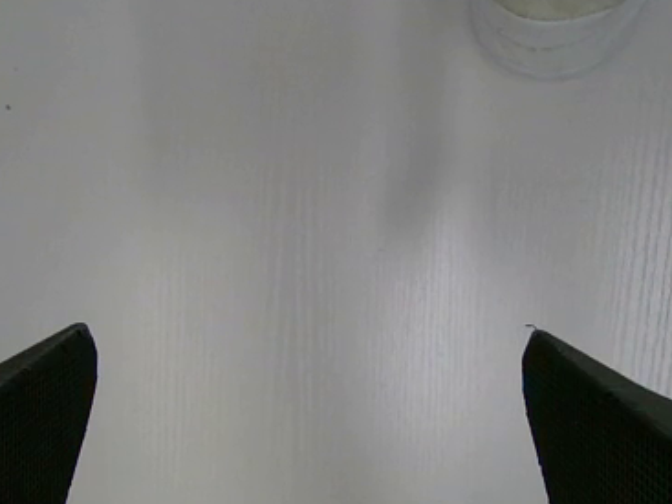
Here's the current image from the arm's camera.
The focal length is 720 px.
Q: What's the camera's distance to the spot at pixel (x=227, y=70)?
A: 0.380 metres
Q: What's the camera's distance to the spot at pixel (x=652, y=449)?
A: 0.091 metres
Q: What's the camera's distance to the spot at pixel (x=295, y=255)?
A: 0.386 metres
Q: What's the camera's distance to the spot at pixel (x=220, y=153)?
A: 0.388 metres
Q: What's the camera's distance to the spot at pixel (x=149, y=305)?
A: 0.412 metres
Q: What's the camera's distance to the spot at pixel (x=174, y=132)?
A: 0.393 metres
